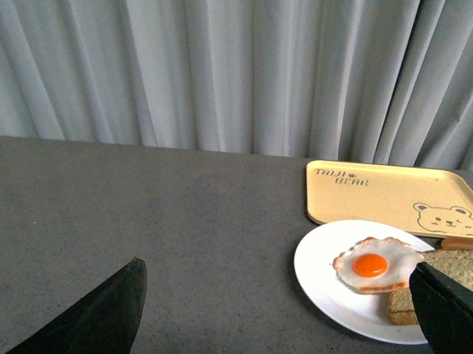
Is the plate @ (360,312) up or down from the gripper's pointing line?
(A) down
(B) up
A
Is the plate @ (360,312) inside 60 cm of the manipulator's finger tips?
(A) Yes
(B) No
A
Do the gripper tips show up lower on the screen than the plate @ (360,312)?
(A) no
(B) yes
A
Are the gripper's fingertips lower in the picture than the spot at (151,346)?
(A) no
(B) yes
A
